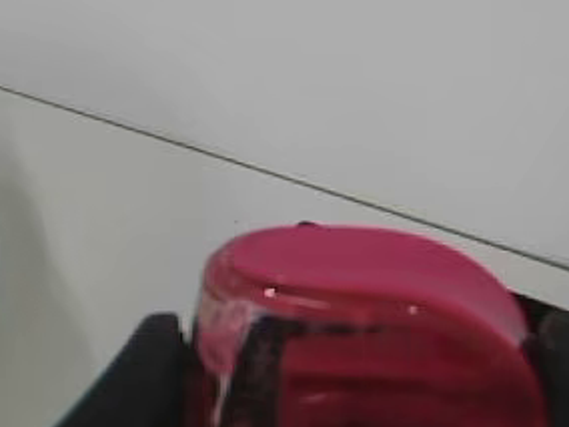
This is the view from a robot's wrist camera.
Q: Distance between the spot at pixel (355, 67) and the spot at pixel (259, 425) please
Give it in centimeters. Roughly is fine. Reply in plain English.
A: Measured in 3D, the distance from the spot at pixel (355, 67) to the spot at pixel (259, 425) is 25cm.
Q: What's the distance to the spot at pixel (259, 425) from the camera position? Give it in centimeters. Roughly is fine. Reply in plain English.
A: Relative to the camera, the spot at pixel (259, 425) sits at a depth of 11cm.
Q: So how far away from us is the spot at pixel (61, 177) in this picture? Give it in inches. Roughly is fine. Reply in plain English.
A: From the viewpoint of this photo, the spot at pixel (61, 177) is 14in away.
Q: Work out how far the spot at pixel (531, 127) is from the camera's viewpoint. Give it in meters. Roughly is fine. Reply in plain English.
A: The camera is separated from the spot at pixel (531, 127) by 0.31m.
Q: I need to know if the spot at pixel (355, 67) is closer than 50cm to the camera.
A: yes
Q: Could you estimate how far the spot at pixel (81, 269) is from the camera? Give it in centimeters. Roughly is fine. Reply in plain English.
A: The spot at pixel (81, 269) lies at roughly 32cm from the camera.
